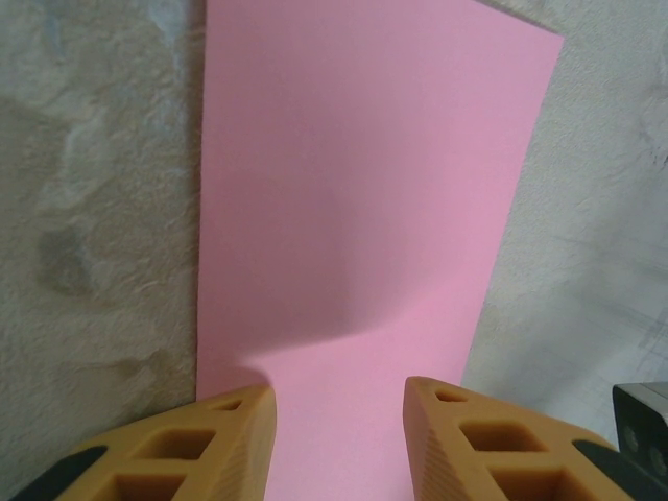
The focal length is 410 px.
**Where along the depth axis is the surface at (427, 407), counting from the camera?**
7.5 cm

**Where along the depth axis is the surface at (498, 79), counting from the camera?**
10.0 cm

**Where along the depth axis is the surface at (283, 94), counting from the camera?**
6.8 cm

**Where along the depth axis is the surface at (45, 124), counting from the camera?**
5.1 cm

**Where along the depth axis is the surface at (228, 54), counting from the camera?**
6.0 cm

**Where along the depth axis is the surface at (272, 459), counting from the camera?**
10.3 cm

